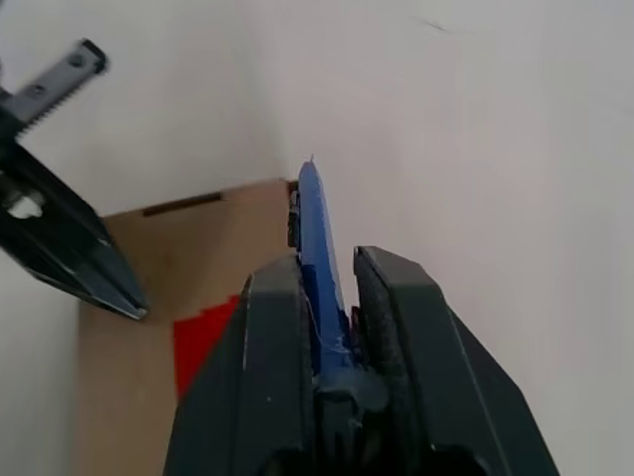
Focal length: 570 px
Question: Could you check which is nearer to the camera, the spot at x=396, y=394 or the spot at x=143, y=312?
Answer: the spot at x=396, y=394

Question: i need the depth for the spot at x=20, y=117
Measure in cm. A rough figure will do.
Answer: roughly 18 cm

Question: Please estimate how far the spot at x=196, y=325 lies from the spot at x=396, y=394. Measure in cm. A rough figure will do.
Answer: roughly 14 cm

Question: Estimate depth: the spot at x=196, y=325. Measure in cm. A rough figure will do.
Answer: roughly 19 cm

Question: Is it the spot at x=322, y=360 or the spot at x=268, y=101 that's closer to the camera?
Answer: the spot at x=322, y=360

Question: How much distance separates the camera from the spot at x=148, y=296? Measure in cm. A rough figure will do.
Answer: roughly 20 cm

